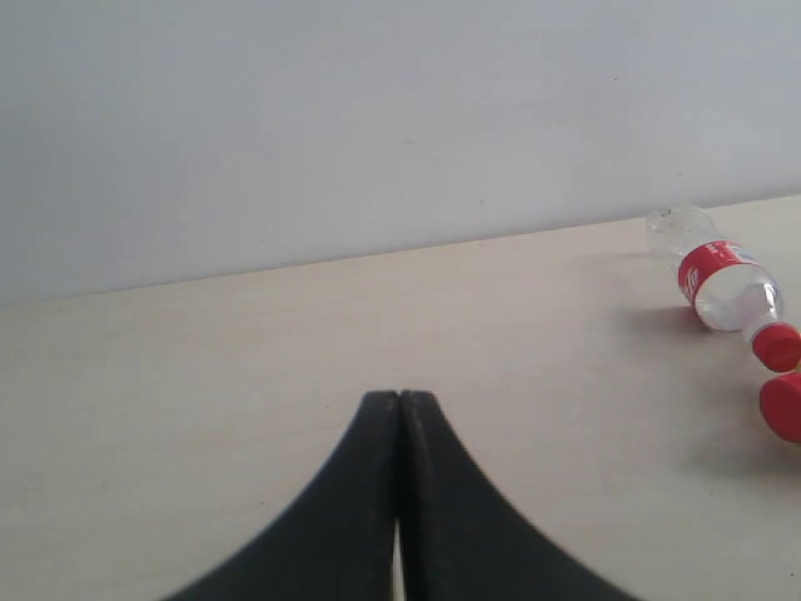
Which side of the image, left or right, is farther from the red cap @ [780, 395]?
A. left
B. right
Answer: A
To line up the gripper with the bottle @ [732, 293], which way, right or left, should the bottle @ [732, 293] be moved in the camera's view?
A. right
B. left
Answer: B
